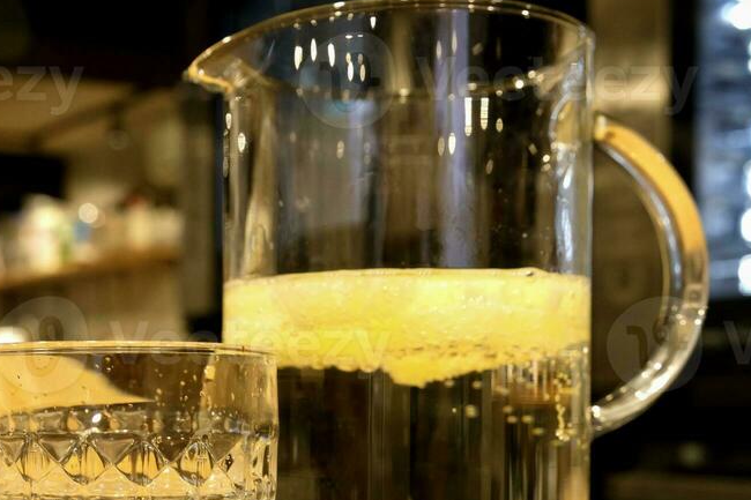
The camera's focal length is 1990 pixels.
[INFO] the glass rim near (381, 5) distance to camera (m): 0.528
